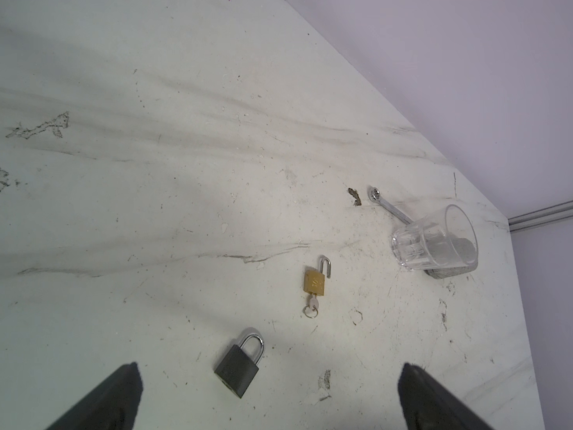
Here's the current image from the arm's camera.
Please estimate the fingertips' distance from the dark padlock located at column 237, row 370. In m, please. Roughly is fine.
0.16m
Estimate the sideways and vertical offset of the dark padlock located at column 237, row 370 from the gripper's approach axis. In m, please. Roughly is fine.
left 0.03m / down 0.12m
